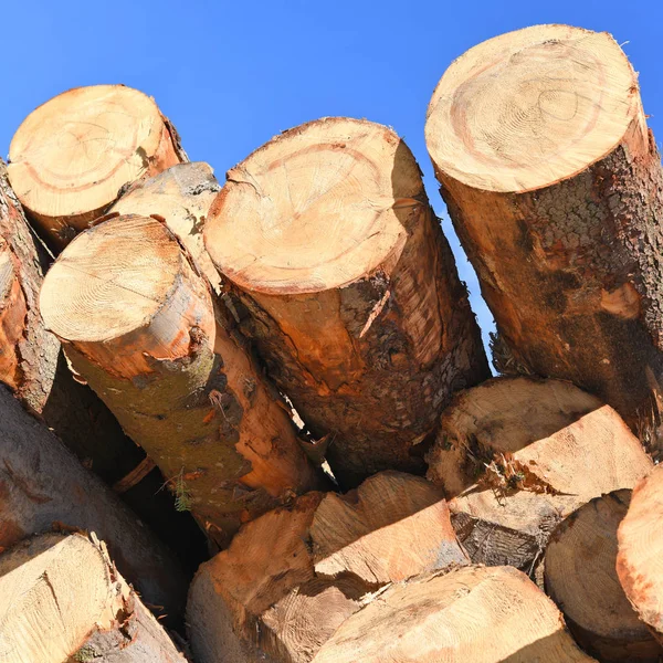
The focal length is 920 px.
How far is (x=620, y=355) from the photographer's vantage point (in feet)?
10.2

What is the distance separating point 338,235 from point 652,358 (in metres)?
1.18

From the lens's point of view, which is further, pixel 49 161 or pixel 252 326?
pixel 49 161

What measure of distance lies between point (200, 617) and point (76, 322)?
3.70 feet

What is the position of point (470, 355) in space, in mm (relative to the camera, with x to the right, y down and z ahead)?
(499, 85, 3309)

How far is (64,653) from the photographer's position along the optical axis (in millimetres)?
2607

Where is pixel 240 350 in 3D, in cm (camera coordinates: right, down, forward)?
(-30, 6, 302)

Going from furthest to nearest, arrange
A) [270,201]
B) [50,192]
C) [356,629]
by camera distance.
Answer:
[50,192], [270,201], [356,629]

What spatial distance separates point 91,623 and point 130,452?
123cm

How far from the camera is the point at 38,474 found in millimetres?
3037

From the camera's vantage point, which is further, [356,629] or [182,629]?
[182,629]

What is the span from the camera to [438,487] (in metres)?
3.11

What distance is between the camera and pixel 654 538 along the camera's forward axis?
2248mm

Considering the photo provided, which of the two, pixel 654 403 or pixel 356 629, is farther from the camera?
pixel 654 403

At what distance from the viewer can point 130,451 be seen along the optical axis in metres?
3.81

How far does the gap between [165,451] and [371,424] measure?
28.0 inches

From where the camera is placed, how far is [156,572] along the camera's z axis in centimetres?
335

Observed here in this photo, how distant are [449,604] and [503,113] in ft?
4.89

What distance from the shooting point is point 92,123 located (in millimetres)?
4086

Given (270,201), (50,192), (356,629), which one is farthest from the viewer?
(50,192)

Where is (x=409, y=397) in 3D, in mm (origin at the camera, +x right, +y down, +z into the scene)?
(263, 222, 3102)

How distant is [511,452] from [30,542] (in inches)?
62.2

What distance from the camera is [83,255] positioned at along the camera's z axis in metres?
2.94
